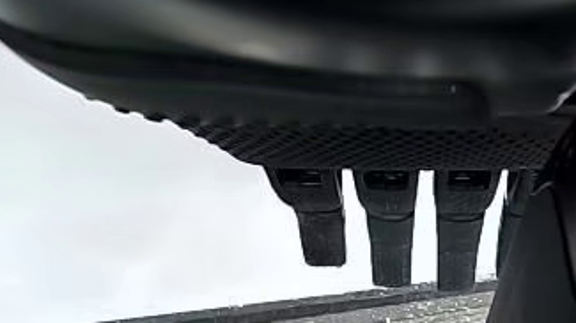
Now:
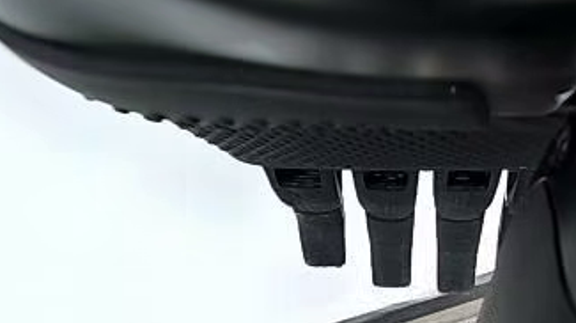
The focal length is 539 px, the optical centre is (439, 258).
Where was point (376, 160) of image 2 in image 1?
on the gripper
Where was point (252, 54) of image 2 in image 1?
on the gripper
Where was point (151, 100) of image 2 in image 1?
on the gripper
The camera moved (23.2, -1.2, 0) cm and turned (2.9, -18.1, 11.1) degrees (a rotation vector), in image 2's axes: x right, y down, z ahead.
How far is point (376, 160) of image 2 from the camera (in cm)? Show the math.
Match in image 1: it moves with the camera, so can't triangulate
Depth ≈ 9.1 cm
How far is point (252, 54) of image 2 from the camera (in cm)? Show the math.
Match in image 1: it moves with the camera, so can't triangulate
Depth ≈ 5.6 cm
